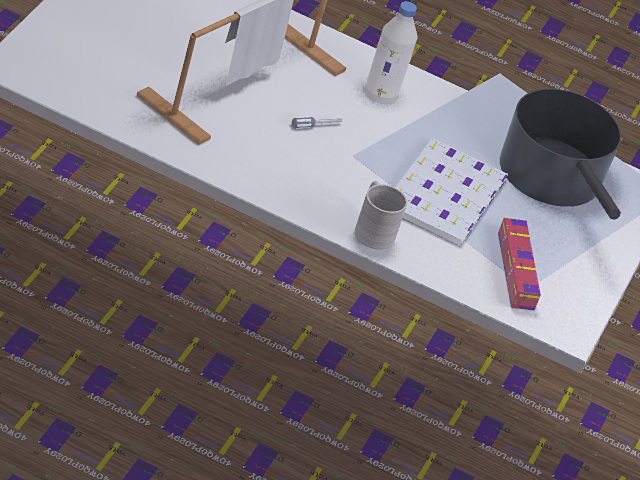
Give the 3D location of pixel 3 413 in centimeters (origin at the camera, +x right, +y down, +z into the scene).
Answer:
(-61.5, 33.7, 476.2)

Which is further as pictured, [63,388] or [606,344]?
[606,344]

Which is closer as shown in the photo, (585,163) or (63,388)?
(585,163)

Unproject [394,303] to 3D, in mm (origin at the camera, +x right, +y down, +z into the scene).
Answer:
(160, 136, 5267)

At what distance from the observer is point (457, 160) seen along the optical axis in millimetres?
4450

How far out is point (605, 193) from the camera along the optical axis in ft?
14.043

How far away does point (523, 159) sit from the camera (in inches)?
173.81

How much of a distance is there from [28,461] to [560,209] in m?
1.129

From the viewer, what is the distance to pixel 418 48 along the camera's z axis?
5980 mm

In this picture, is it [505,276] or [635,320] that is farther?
[635,320]

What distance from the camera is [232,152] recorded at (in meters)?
4.343

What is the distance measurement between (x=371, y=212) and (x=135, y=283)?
1.051 meters

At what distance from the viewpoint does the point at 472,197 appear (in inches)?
172.45

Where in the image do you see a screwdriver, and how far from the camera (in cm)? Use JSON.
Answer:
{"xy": [310, 122], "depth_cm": 443.3}

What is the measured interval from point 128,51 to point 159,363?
763mm

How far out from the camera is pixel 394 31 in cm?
445.5

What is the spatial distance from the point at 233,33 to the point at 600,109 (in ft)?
2.279

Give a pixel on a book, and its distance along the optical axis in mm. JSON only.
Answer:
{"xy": [448, 191], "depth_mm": 4377}

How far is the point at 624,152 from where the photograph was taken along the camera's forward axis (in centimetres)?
586.1
